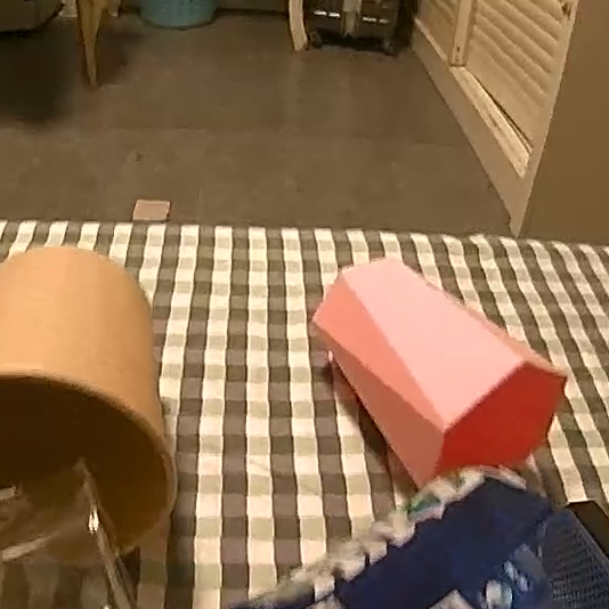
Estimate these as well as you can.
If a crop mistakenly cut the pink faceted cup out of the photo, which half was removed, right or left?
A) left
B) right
B)
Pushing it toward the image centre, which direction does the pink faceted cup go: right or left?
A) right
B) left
B)
